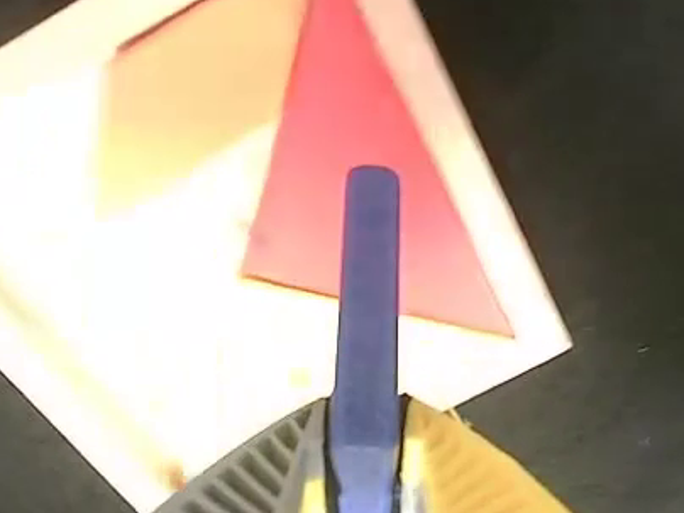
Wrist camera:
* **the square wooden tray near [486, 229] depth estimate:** 18 centimetres
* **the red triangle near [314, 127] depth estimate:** 17 centimetres
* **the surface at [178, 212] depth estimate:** 18 centimetres
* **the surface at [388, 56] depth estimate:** 17 centimetres
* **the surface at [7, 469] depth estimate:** 21 centimetres
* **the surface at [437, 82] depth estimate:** 17 centimetres
